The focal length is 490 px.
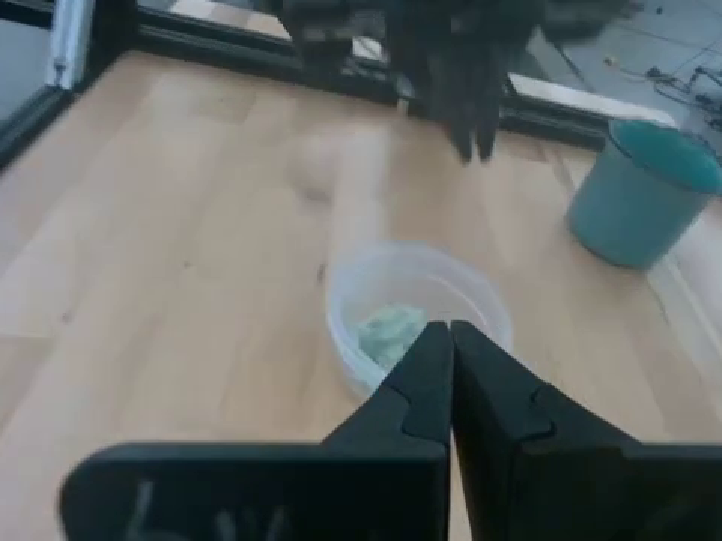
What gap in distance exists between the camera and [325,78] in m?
0.543

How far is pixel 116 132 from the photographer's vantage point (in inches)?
16.57

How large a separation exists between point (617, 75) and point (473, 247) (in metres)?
3.633

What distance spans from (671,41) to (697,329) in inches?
179.12

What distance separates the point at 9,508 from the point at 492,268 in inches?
12.79

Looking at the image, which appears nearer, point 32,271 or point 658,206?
point 32,271

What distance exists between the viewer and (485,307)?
11.50 inches

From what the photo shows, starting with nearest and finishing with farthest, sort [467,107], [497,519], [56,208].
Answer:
1. [497,519]
2. [467,107]
3. [56,208]

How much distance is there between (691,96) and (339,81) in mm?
3795

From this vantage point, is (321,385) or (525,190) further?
(525,190)

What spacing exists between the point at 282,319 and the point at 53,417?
12.7 cm

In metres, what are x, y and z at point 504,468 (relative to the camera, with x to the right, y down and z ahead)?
(0.020, 0.027, 0.066)

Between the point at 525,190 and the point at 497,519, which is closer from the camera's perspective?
the point at 497,519

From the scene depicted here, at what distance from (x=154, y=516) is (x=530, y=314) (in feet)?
1.164

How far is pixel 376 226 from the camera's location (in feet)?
1.313

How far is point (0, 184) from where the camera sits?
35.5cm

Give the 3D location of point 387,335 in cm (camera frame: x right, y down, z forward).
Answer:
(1.7, 4.0, 29.9)

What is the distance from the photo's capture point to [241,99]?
1.641ft

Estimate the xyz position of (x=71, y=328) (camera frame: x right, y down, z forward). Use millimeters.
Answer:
(-161, 32, 285)

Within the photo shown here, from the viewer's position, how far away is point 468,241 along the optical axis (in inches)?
16.09

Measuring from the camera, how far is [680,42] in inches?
148.26

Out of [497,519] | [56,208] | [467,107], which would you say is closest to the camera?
[497,519]

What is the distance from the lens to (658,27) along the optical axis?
383.1 cm
